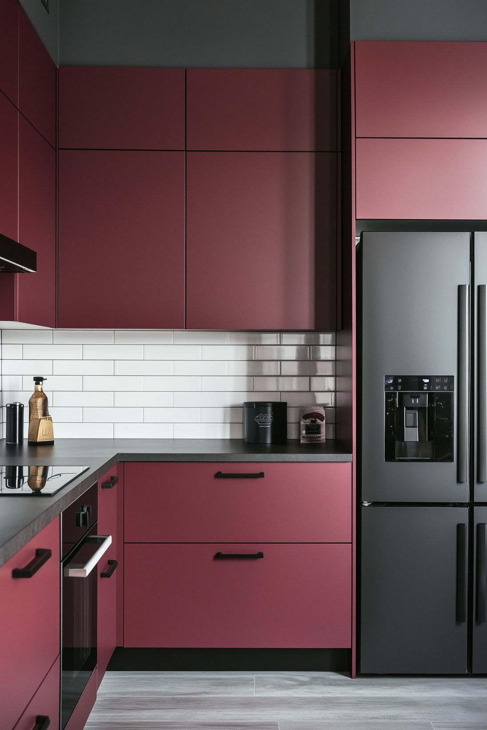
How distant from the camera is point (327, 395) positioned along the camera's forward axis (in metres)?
2.98

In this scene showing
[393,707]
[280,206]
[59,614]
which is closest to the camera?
[59,614]

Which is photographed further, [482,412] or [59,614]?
[482,412]

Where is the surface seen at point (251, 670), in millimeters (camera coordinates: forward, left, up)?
(2523, -32, -1288)

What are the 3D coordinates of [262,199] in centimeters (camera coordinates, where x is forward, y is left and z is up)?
(266, -8, 74)

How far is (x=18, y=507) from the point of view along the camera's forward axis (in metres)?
1.46

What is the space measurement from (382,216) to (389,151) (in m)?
0.27

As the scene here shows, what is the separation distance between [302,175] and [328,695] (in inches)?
85.4

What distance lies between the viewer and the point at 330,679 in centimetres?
246

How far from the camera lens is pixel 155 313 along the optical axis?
8.74 feet

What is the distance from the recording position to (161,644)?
2.44 metres

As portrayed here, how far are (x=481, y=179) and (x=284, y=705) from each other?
223 centimetres

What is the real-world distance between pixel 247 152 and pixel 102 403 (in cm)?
140

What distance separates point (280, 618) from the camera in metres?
2.45

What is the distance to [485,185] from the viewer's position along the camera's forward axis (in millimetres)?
2468

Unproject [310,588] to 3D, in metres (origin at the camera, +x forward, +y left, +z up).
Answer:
(2.45, -0.28, -0.92)

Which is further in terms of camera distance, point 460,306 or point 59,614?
point 460,306

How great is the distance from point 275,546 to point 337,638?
17.9 inches

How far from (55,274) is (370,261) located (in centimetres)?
138

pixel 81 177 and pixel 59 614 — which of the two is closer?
pixel 59 614

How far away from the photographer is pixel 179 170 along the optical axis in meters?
2.64

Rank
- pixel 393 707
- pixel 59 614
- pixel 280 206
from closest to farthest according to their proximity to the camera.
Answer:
pixel 59 614
pixel 393 707
pixel 280 206

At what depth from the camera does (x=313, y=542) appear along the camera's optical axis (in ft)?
8.03
